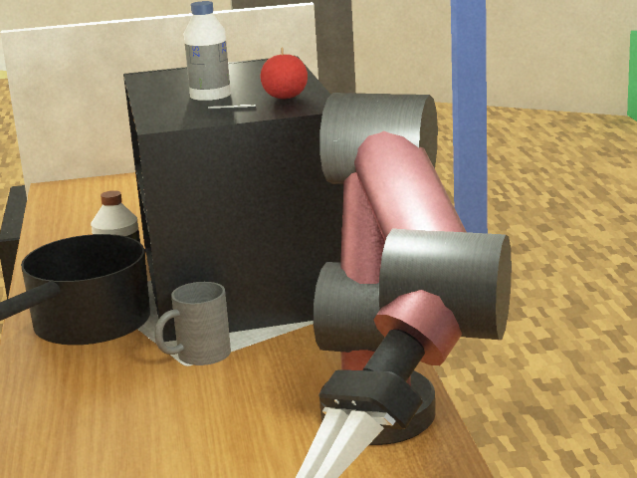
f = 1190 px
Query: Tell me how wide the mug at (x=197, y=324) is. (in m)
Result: around 0.09 m
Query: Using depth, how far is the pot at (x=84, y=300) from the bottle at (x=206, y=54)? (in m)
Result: around 0.37 m
